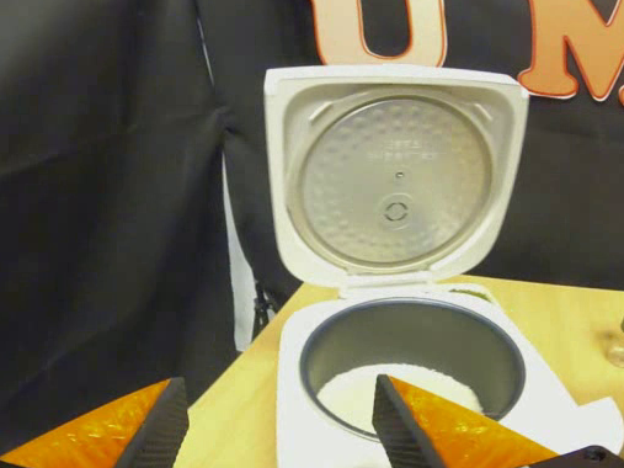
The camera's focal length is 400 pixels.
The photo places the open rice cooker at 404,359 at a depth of 43.4 cm.
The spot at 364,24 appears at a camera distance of 71.8 cm.
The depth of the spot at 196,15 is 84.2 cm.
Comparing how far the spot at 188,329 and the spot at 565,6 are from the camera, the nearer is the spot at 565,6.
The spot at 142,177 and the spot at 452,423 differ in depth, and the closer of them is the spot at 452,423.
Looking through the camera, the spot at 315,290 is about 75.6 cm away.
